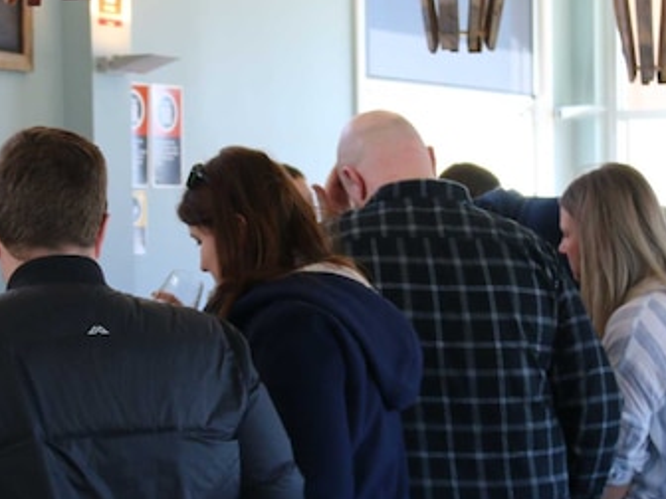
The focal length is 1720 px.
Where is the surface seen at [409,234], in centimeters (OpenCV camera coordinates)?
(13, -2, 286)

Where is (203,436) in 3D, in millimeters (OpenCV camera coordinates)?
(-165, 238, 2177)

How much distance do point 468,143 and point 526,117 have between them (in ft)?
1.71

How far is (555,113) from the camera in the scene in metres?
9.67

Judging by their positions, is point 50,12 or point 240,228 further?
point 50,12

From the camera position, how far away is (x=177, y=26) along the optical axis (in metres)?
7.07

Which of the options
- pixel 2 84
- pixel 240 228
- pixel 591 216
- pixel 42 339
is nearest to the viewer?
pixel 42 339

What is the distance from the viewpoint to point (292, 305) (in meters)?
2.47

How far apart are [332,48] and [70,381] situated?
234 inches

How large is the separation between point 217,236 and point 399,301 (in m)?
0.39

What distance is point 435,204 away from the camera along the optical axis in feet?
9.48

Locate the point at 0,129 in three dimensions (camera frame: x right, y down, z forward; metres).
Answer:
(-1.21, -0.44, 6.23)

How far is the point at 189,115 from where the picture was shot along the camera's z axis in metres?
7.11

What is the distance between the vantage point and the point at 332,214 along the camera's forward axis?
3696 millimetres

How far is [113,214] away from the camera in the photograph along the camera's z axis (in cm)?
661

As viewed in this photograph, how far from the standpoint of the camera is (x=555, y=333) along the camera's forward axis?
2.99 metres

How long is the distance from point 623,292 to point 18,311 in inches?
61.2

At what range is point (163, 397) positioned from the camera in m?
2.13

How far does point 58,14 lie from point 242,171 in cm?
409

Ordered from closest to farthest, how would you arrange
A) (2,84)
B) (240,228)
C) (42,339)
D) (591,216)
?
(42,339) < (240,228) < (591,216) < (2,84)

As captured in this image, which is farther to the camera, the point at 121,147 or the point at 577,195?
the point at 121,147

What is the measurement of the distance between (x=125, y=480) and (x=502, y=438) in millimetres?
935

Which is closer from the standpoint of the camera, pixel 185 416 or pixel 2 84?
pixel 185 416
